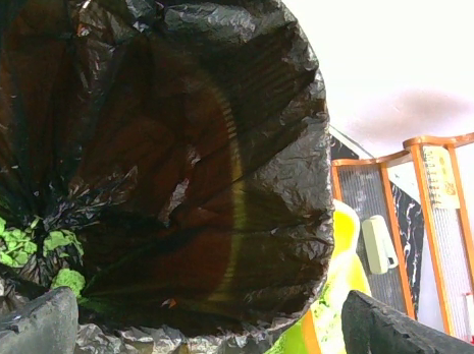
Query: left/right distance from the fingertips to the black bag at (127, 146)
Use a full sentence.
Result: Taken left-right from the claw, the black bag at (127, 146) is located 90 mm to the left.
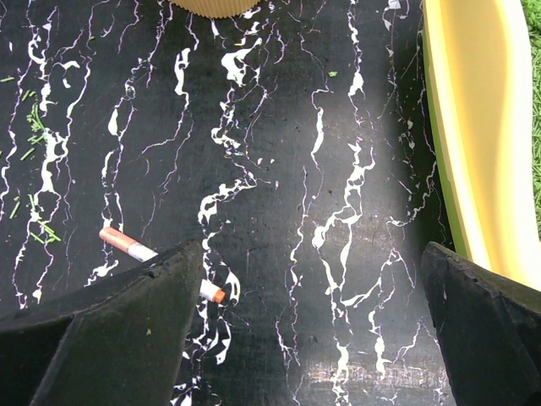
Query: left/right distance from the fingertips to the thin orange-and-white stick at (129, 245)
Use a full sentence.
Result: Taken left-right from the claw, the thin orange-and-white stick at (129, 245) is located 163 mm to the left.
